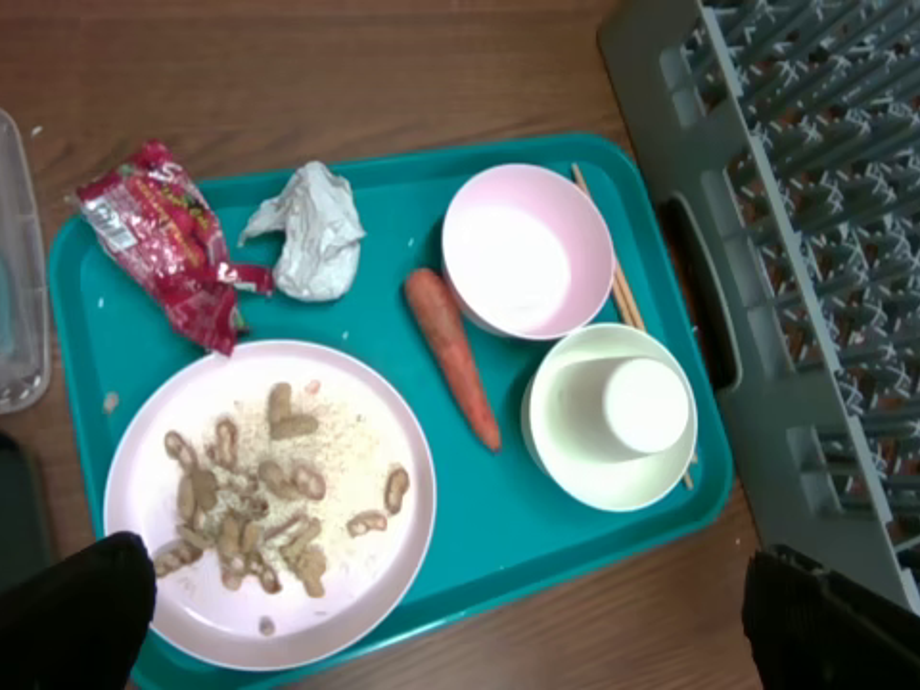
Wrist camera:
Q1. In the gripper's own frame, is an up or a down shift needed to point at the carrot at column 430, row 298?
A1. down

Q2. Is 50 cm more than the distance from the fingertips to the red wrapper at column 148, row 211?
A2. yes

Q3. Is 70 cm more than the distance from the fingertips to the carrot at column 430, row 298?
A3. yes

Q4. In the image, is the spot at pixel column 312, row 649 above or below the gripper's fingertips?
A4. below

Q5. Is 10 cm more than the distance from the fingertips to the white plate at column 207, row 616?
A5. no

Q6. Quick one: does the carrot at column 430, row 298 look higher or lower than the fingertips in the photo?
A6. higher

